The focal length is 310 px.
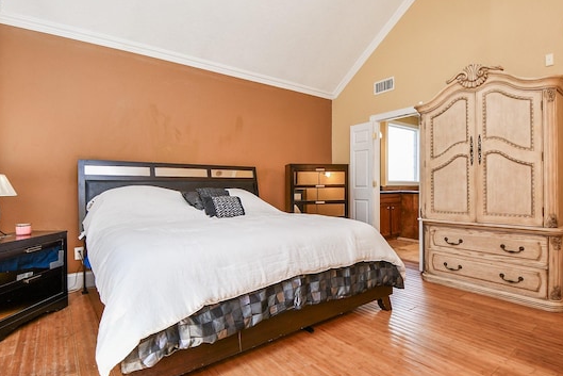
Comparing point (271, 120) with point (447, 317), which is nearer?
point (447, 317)

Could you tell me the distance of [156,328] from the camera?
4.68ft

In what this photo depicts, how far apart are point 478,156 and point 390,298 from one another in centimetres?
165

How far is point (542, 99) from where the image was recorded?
8.73 feet

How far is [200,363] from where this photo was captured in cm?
169

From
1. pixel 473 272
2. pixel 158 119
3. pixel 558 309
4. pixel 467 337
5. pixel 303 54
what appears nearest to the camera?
pixel 467 337

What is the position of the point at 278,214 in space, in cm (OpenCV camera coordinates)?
(-3, 28, 333)

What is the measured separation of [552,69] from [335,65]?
2.73 meters

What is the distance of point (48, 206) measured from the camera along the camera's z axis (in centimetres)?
317

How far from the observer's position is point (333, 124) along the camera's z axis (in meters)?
5.52

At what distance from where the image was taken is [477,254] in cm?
303

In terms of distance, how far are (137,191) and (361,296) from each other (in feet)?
7.39

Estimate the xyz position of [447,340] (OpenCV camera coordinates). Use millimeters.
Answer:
(1119, 1023, 2111)

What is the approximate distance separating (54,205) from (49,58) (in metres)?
1.48

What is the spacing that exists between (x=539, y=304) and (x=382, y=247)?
4.82ft

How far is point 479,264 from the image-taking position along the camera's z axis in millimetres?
3015

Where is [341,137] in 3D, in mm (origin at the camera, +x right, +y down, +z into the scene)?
(1032, -870, 5384)

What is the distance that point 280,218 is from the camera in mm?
2840

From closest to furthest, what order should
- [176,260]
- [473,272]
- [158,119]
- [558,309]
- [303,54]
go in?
[176,260], [558,309], [473,272], [158,119], [303,54]

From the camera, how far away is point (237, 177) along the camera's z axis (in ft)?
14.2

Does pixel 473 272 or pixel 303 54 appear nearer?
pixel 473 272

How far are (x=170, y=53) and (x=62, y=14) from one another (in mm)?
1087

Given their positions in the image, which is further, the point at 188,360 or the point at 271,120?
the point at 271,120
